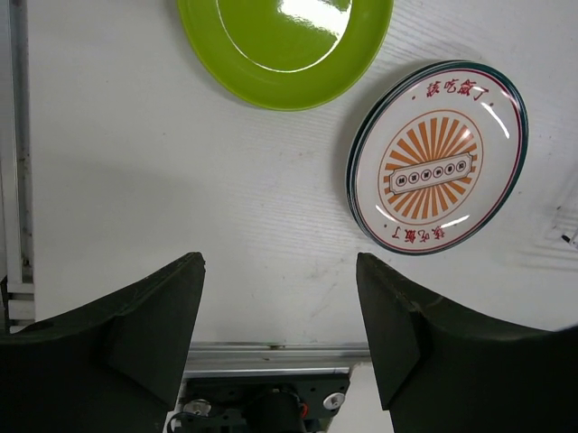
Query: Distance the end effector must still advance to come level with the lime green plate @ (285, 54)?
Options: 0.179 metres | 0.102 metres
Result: 0.179 metres
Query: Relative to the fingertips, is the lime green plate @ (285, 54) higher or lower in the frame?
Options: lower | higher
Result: higher
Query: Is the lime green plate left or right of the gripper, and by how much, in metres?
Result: right by 0.002 metres
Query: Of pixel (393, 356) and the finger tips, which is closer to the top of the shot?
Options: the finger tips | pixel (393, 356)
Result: the finger tips
